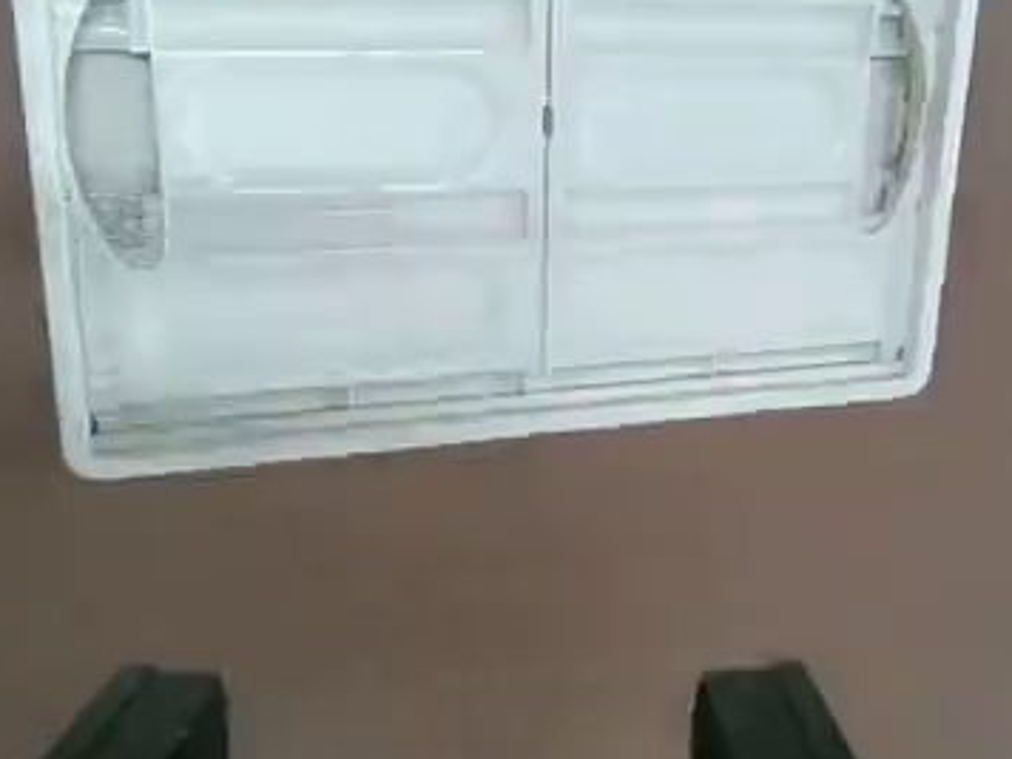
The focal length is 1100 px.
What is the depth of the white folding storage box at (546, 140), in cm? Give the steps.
True size ≈ 41.4 cm
Opposite edges: (24, 93), (952, 177)
Size in pixels = sqrt((952 - 24)^2 + (177 - 93)^2) = 932 px
Distance from the camera = focal length * true size / size in pixels = 1100 * 41.4 / 932 = 48.9 cm
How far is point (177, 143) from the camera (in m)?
0.430
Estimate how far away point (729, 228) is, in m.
0.516
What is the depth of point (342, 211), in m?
0.458
